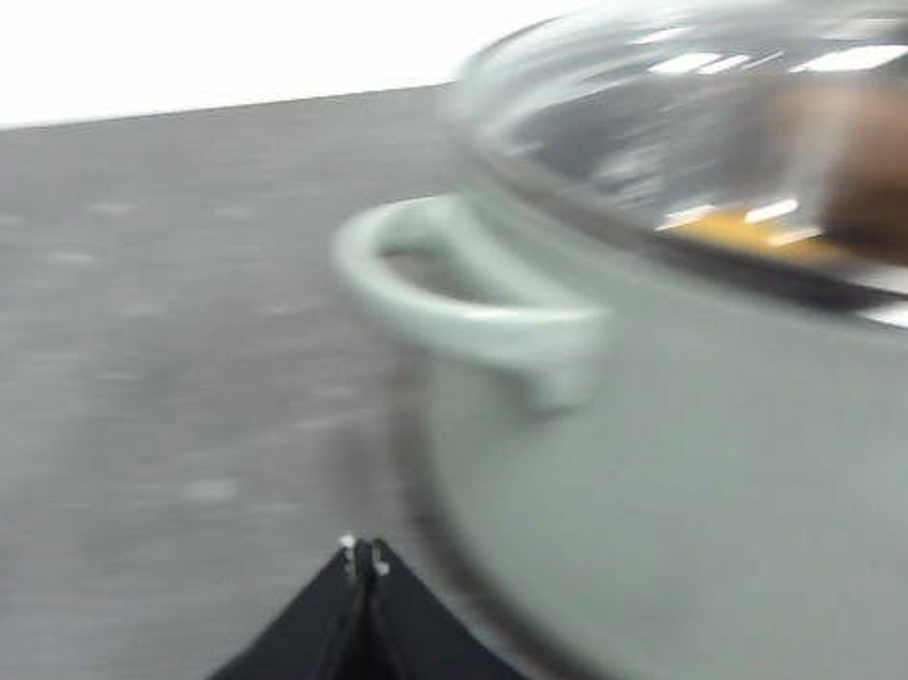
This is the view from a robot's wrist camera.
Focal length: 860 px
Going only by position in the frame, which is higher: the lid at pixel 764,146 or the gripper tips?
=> In the frame, the lid at pixel 764,146 appears higher than the gripper tips.
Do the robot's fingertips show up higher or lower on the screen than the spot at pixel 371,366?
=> The robot's fingertips are lower in the image.
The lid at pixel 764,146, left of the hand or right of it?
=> To grasp the lid at pixel 764,146, the jaws have to slide right.
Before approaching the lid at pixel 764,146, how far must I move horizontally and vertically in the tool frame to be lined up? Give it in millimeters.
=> The in-plane displacement from the gripper axis to the lid at pixel 764,146 amounts to 155 mm right and 45 mm up.
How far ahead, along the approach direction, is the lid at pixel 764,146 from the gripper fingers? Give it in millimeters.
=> The remaining forward travel before the fingers are even with the lid at pixel 764,146 is 233 mm.
